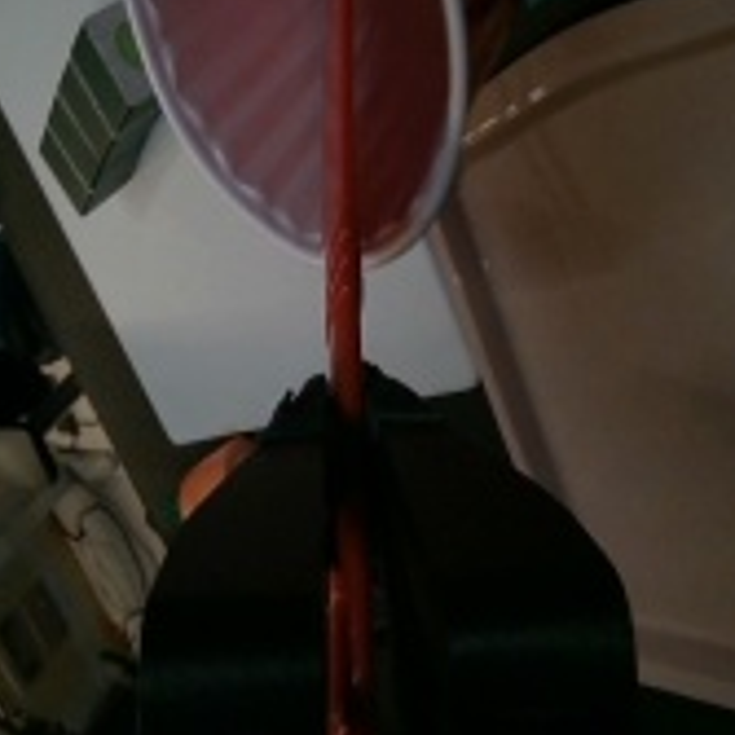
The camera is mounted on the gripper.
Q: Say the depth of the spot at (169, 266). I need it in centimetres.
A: The camera is 41.5 centimetres from the spot at (169, 266).
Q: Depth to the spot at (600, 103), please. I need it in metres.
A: It's roughly 0.235 metres from the lens.
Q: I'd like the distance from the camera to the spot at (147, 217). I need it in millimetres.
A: 405 millimetres from the camera.
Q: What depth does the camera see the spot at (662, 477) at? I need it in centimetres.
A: I'd estimate 28.7 centimetres.
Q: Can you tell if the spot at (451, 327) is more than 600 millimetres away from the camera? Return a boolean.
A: False
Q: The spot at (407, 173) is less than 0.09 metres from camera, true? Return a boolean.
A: False
